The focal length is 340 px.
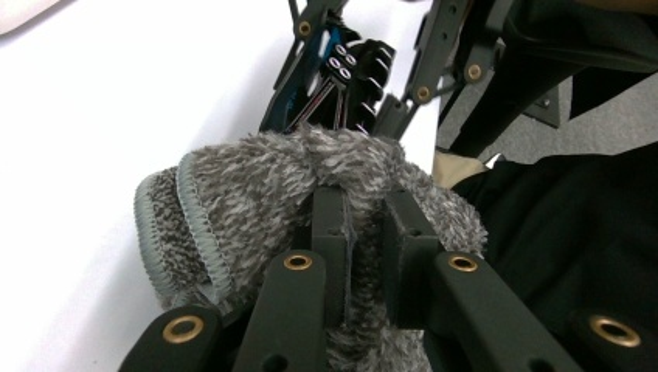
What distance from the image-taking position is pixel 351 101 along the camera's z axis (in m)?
0.15

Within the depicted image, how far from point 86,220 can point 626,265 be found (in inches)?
16.16

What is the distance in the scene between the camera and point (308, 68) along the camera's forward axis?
0.481ft

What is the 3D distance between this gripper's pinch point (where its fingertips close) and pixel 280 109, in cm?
6.5

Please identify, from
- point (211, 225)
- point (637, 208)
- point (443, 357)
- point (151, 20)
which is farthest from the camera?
point (637, 208)

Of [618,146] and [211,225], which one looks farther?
[618,146]

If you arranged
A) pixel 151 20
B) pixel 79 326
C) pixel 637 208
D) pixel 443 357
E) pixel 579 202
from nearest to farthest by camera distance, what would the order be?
1. pixel 443 357
2. pixel 79 326
3. pixel 151 20
4. pixel 637 208
5. pixel 579 202

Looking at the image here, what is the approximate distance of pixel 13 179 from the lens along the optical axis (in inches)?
8.07

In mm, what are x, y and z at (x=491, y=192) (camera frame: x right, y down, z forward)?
(189, 8, 392)

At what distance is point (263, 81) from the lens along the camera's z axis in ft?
0.91

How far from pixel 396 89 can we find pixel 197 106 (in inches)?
6.75

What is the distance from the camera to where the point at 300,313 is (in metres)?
0.06

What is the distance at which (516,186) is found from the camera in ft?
1.26

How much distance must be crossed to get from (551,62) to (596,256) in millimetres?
235

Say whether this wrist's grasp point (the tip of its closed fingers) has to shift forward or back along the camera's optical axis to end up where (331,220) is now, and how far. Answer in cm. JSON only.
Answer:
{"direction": "back", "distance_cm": 3.4}

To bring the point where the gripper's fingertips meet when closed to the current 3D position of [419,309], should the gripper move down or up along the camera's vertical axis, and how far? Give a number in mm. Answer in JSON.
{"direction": "down", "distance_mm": 21}

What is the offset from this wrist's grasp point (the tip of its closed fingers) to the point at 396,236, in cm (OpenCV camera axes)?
(0.6, 0.4, -3.5)

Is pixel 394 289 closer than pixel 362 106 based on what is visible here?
Yes

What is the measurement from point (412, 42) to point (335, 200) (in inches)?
11.73

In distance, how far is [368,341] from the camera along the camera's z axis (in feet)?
0.29

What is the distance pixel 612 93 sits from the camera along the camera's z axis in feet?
3.09

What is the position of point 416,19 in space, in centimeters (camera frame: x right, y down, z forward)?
(9.1, -17.4, 34.9)

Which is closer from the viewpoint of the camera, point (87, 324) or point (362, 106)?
point (362, 106)

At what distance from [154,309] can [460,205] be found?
0.18 meters

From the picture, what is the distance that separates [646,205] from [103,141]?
44.7 cm

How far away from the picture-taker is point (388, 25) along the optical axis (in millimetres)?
335

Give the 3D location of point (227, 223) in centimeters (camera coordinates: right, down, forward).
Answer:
(-2.7, 1.0, 8.8)
